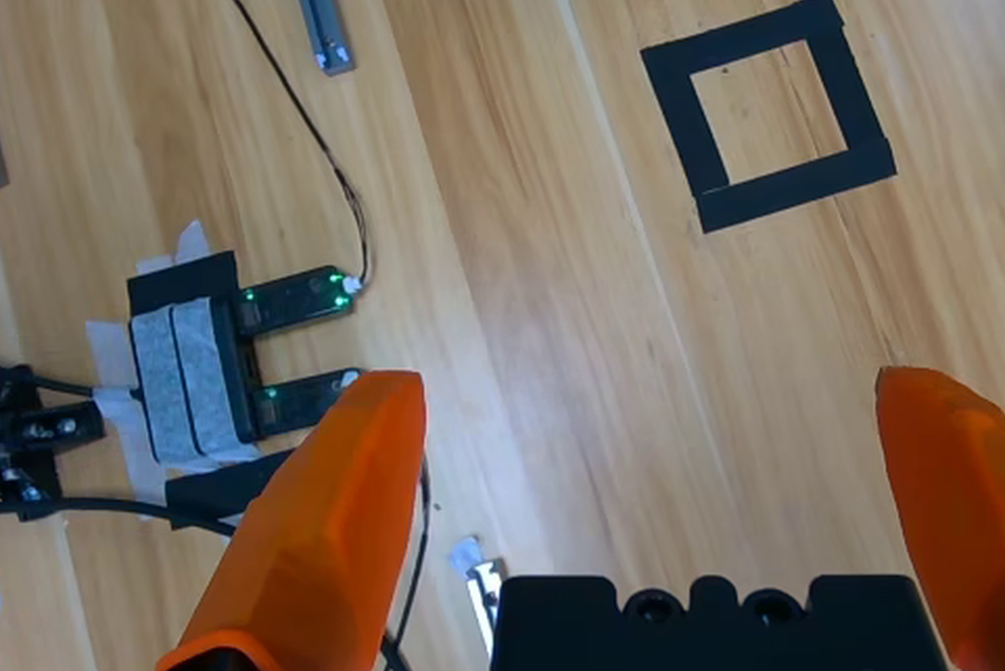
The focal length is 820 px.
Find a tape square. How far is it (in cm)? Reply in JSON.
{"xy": [678, 136], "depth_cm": 41.5}
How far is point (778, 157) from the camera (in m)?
0.41
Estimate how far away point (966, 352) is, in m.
0.40
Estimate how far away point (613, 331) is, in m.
0.41
